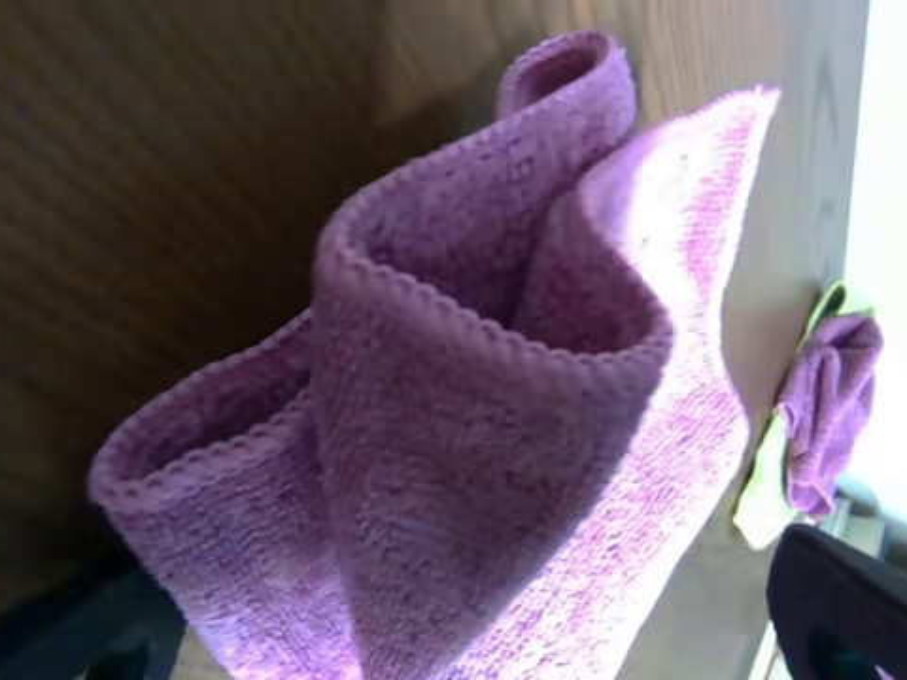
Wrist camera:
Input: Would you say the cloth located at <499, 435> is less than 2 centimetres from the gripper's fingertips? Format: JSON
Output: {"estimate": false}
